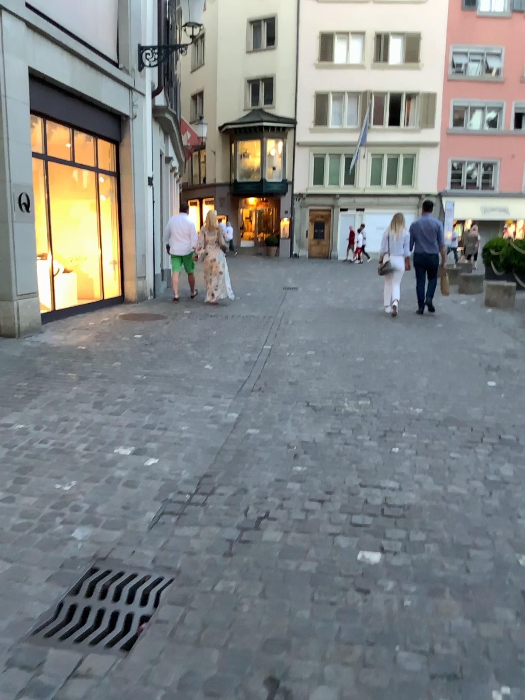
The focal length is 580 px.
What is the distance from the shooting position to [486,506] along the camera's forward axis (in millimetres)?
2814

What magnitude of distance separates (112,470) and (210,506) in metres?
0.70

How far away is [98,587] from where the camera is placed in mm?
2246

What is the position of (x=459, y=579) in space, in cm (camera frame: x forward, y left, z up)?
(222, -76, -91)

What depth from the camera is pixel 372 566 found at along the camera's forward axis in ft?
7.62

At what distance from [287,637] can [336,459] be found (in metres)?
1.56

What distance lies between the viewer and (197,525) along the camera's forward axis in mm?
2689

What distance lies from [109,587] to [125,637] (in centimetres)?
32

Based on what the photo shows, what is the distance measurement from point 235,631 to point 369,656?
17.7 inches

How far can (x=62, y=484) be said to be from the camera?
3055 millimetres

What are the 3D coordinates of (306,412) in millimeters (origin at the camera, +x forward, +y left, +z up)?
(4277, -331, -521)

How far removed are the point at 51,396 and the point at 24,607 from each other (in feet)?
8.38

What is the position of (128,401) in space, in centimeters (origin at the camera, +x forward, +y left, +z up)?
(446, 102, -46)

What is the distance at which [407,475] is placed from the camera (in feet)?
10.4

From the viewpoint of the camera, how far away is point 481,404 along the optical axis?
444 centimetres

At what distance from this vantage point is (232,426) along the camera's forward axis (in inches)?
158

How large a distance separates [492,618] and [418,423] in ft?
6.81

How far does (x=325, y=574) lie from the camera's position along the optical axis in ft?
7.47
